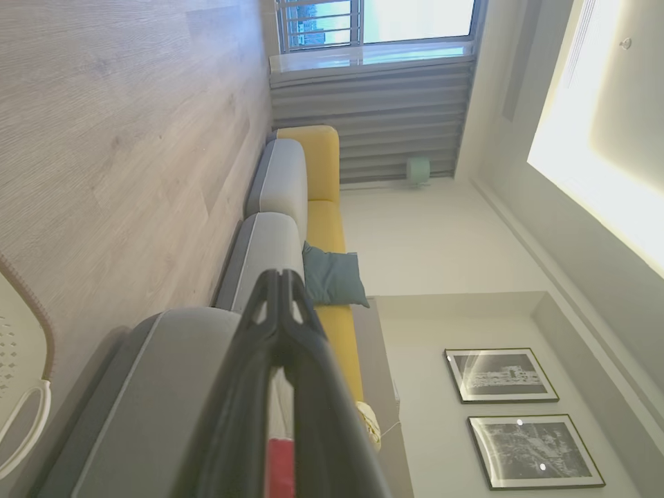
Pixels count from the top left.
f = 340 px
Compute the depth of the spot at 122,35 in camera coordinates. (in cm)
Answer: Maybe 77.3 centimeters.
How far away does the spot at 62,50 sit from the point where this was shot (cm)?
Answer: Close to 57.0 centimeters.
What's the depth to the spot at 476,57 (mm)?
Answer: It's about 3485 millimeters away.
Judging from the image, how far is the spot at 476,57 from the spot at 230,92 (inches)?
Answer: They're about 110.0 inches apart.
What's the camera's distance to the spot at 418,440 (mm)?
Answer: 2198 millimeters.
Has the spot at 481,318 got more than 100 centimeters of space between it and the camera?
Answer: yes
